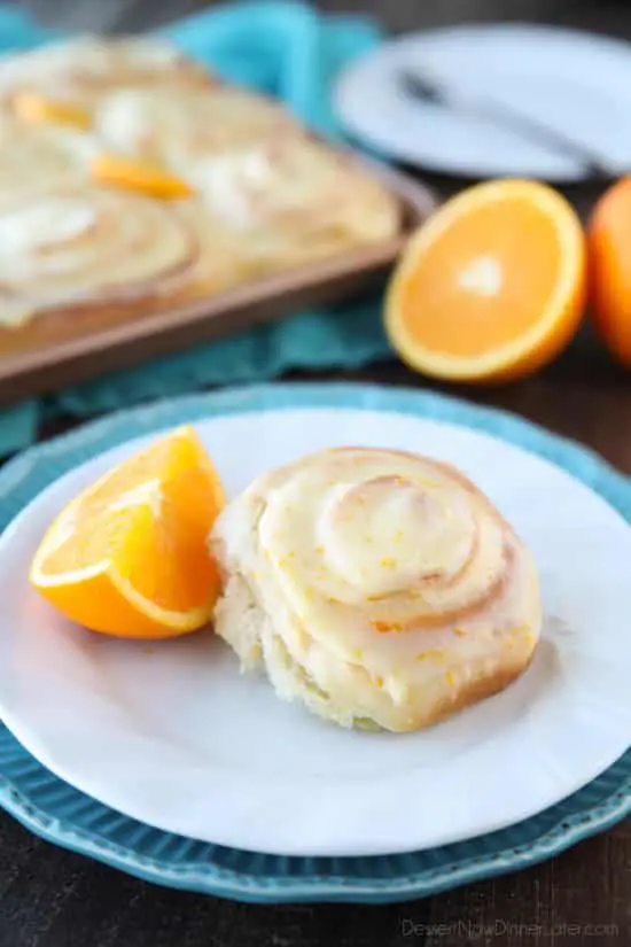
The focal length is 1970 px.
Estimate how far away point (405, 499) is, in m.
0.553
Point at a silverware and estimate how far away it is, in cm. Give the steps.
Pixel: (504, 119)
Edges: (398, 74), (618, 172)
Apparent size = √((618 − 398)² + (172 − 74)²) = 241 px
Real size ≈ 11.7 cm
Distance from the camera = focal length × real size ÷ apparent size = 1970 × 11.7 ÷ 241 = 95.6 cm
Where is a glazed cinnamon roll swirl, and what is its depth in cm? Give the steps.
Pixel: (375, 589)
Edges: (212, 538), (538, 635)
Apparent size = √((538 − 212)² + (635 − 538)²) = 340 px
Real size ≈ 9.3 cm
Distance from the camera = focal length × real size ÷ apparent size = 1970 × 9.3 ÷ 340 = 53.9 cm
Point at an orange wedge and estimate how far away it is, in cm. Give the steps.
Pixel: (138, 544)
Edges: (83, 625), (204, 452)
Apparent size = √((204 − 83)² + (625 − 452)²) = 211 px
Real size ≈ 6.0 cm
Distance from the camera = focal length × real size ÷ apparent size = 1970 × 6.0 ÷ 211 = 56.0 cm
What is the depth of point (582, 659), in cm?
55.0
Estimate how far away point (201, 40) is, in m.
1.061
